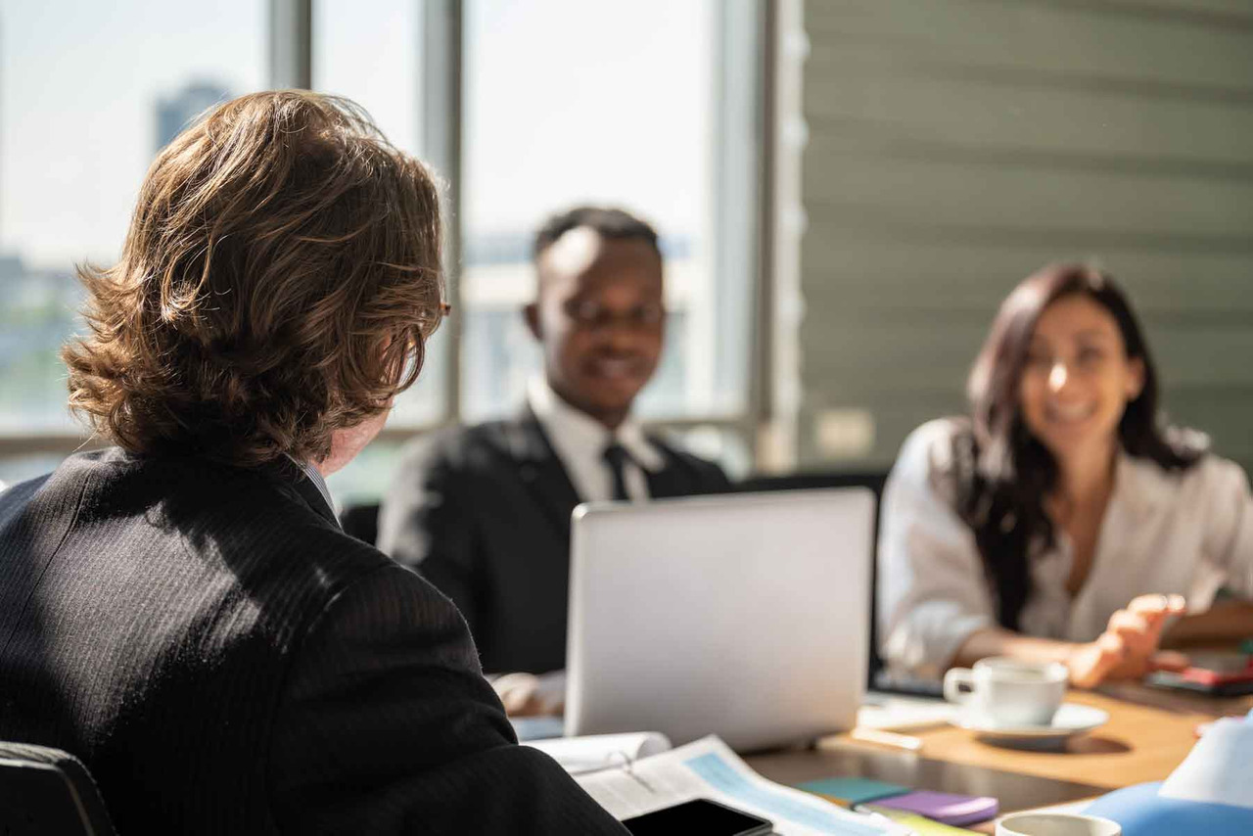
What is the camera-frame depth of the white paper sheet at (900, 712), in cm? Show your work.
Opposite edges: (858, 710), (954, 718)
True span across the line of sight ≈ 12.8 cm
Span in pixels = √((954 - 858)² + (718 - 710)²) = 96 px
Focal length ≈ 1370 px
Distance = focal length · true span / span in pixels = 1370 · 12.8 / 96 = 182.7 cm
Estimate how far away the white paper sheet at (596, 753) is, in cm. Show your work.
Opposite edges: (526, 745), (664, 736)
True span across the line of sight ≈ 14.2 cm
Span in pixels = √((664 - 526)² + (745 - 736)²) = 138 px
Distance = focal length · true span / span in pixels = 1370 · 14.2 / 138 = 141.0 cm
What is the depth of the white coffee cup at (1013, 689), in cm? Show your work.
Opposite edges: (943, 687), (1063, 699)
True span across the line of sight ≈ 14.7 cm
Span in pixels = √((1063 - 943)² + (699 - 687)²) = 121 px
Distance = focal length · true span / span in pixels = 1370 · 14.7 / 121 = 166.4 cm
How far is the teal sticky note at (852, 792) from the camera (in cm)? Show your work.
Opposite edges: (798, 789), (909, 789)
True span across the line of sight ≈ 11.7 cm
Span in pixels = 909 - 798 = 111 px
Distance = focal length · true span / span in pixels = 1370 · 11.7 / 111 = 144.4 cm
